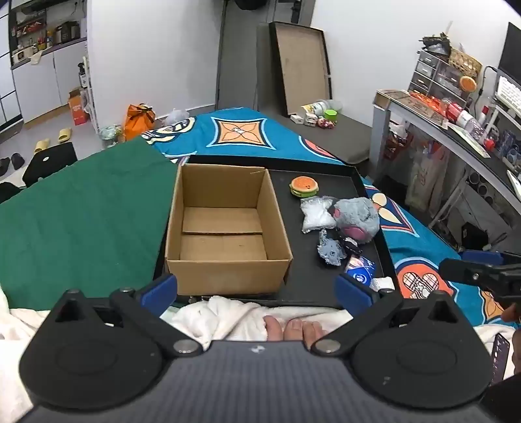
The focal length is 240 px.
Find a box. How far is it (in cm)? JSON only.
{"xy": [225, 225], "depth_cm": 44.0}
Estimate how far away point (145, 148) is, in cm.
62.1
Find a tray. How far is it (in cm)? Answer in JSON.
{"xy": [386, 259], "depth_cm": 42.1}
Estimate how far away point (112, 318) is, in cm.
7.7
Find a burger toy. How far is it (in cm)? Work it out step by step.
Location: (303, 186)
Opposite edges: (289, 189), (318, 184)
Apparent size = √((318 − 289)² + (189 − 184)²) = 29 px
True size ≈ 6.5 cm
Distance = focal length × true size ÷ apparent size = 240 × 6.5 ÷ 29 = 53.8 cm
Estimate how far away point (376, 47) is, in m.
0.770
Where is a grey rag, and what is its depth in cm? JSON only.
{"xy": [330, 250], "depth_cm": 41.8}
